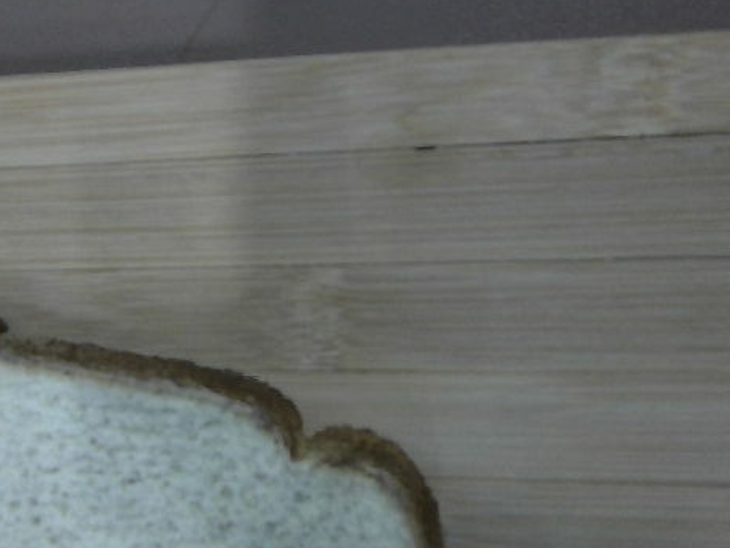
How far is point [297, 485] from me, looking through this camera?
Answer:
Maybe 139 mm.
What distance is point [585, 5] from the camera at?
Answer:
Somewhere near 153 mm.
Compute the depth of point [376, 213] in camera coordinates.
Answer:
147 mm.
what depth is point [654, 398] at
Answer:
It's about 146 mm away.
